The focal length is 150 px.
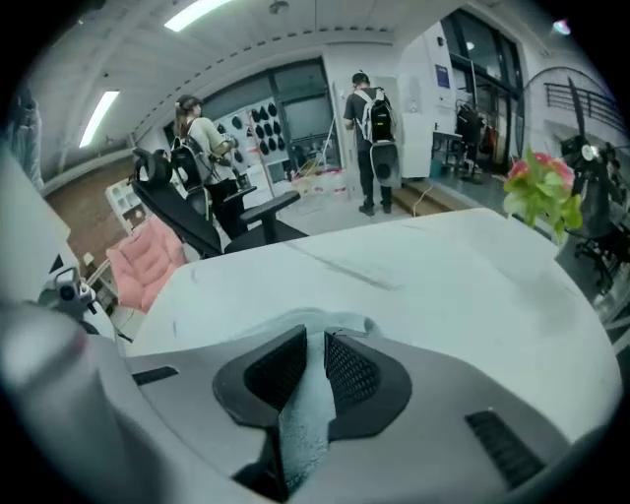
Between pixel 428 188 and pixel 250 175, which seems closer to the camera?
pixel 428 188

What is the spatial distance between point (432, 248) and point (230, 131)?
3.586 metres

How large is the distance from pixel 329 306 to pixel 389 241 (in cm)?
12.6

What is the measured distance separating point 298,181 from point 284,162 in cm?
63.2

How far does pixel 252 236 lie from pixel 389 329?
3.187 feet

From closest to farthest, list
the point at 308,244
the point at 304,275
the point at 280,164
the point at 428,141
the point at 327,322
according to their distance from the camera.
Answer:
the point at 327,322 → the point at 304,275 → the point at 308,244 → the point at 428,141 → the point at 280,164

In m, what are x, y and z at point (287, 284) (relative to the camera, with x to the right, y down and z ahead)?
(-0.033, 0.035, 0.173)

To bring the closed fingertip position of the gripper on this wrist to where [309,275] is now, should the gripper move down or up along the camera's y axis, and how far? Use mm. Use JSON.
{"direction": "up", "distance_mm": 29}

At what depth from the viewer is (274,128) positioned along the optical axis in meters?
2.191

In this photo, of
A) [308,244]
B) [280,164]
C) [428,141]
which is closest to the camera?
[308,244]

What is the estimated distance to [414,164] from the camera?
1.854 m

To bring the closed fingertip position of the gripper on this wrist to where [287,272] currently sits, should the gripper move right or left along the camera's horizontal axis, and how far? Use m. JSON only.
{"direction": "left", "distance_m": 0.029}

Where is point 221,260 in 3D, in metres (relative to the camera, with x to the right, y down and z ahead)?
(-0.165, 0.009, 0.236)

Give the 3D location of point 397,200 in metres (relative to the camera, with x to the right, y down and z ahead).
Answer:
(1.156, -0.785, 1.899)

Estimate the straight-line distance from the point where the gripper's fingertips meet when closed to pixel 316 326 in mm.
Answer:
33

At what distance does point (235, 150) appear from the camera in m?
2.381

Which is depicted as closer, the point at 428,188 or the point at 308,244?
the point at 308,244

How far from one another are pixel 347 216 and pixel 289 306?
72.83 inches

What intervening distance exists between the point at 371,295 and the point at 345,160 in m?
2.533

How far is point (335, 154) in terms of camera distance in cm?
242.8

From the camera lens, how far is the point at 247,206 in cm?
277.0

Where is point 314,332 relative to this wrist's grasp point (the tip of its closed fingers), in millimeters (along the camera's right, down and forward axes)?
(6, 21, 27)

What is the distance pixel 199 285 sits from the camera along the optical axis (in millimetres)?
197

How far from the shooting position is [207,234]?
565 millimetres

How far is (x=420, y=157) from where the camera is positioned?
1.777 m

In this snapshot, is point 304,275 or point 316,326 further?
point 304,275

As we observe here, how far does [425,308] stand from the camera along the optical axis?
0.116m
